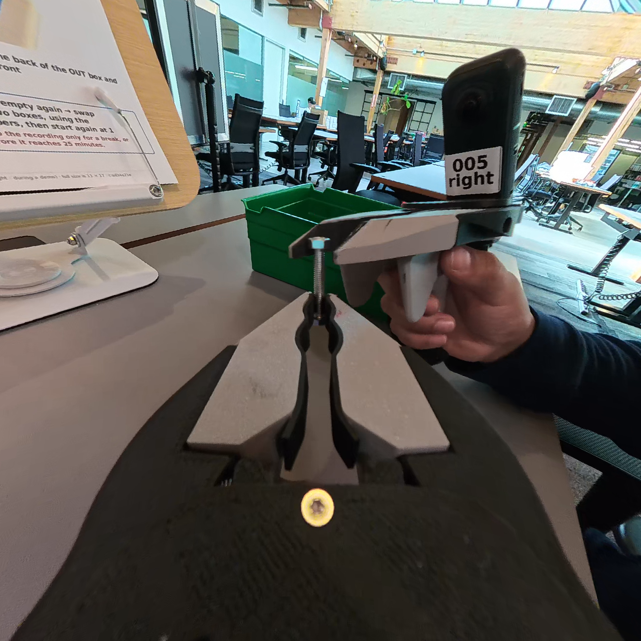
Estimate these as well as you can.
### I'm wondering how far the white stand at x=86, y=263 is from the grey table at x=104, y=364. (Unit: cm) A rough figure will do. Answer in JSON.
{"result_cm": 19}

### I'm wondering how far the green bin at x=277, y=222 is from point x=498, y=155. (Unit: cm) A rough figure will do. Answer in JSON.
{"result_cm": 24}

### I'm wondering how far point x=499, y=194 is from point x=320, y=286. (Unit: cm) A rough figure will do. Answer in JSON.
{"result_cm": 16}

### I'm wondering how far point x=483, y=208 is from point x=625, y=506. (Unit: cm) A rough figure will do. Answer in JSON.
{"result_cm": 50}

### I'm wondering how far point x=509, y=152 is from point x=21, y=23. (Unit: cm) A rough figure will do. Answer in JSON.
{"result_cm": 38}

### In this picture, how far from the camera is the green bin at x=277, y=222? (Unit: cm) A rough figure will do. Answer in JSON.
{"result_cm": 34}

